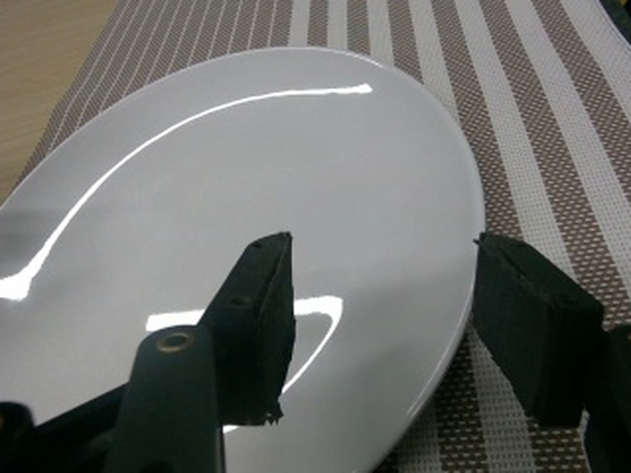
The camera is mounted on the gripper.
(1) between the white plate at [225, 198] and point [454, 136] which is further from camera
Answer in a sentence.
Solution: When the white plate at [225, 198] and point [454, 136] are compared by camera distance, the farther is the white plate at [225, 198].
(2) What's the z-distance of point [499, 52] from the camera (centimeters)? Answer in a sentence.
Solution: From where the picture was taken, point [499, 52] is about 18.7 cm away.
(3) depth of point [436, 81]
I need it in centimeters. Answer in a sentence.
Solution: Point [436, 81] appears at a camera distance of 18.8 cm.
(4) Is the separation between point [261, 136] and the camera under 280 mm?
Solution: yes
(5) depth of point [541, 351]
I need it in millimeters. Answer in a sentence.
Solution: From the lens, point [541, 351] is about 67 mm away.
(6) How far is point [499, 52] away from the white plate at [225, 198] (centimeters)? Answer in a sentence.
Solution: Taking depth into account, point [499, 52] and the white plate at [225, 198] are 13.8 cm apart.
